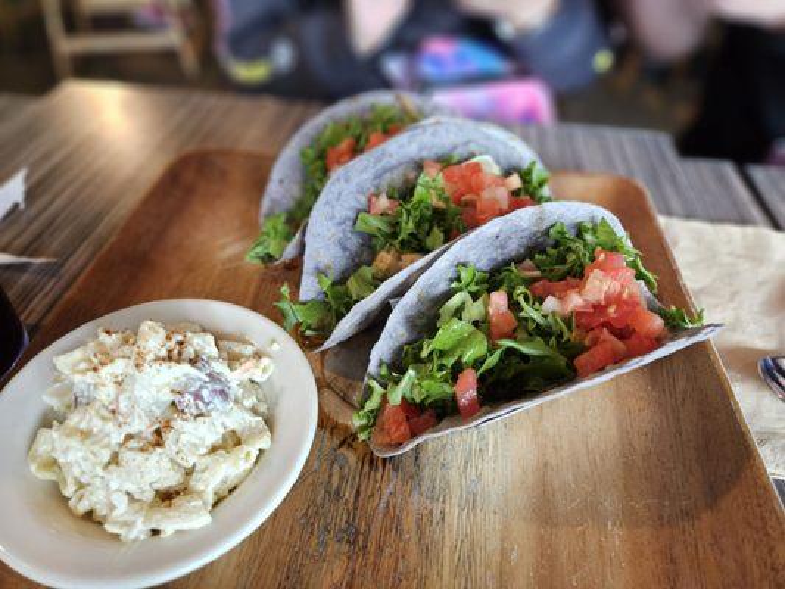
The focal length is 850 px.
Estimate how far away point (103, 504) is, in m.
0.308
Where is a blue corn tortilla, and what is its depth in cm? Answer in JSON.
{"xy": [491, 258], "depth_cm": 35.7}
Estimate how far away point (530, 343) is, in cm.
33.0
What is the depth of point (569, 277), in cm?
35.1
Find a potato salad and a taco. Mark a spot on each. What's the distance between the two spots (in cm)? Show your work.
Potato salad: at (152, 427), depth ≈ 31.6 cm
Taco: at (514, 326), depth ≈ 34.4 cm
Offset in the image plane ≈ 14.3 cm
Depth offset = 34.4 - 31.6 = 2.8 cm
Straight-line distance = sqrt(offset in the image plane^2 + depth offset^2) = sqrt(14.3^2 + 2.8^2) = 14.6 cm
